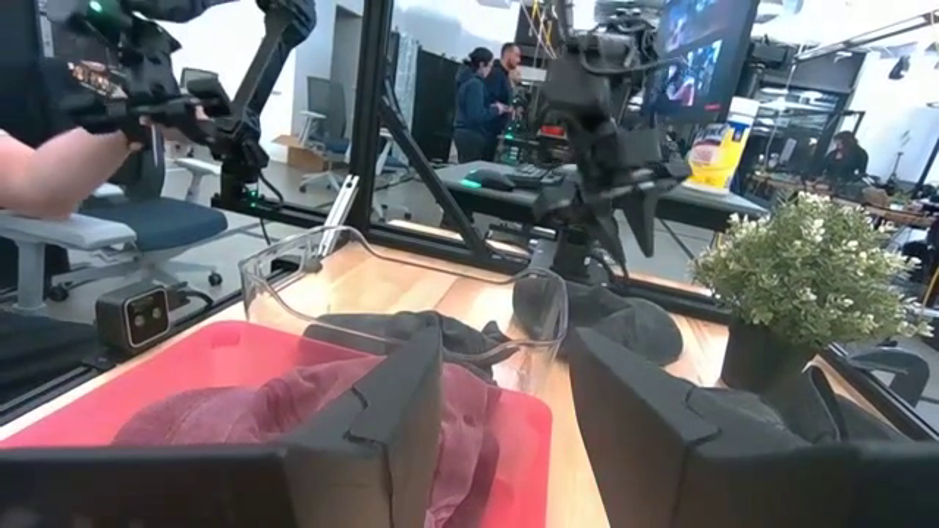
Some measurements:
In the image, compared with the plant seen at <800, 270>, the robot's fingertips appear lower.
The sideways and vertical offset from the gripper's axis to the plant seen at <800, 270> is 30.1 cm right and 10.2 cm down.
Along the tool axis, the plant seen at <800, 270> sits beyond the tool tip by 31.2 cm.
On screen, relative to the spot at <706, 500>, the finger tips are higher.
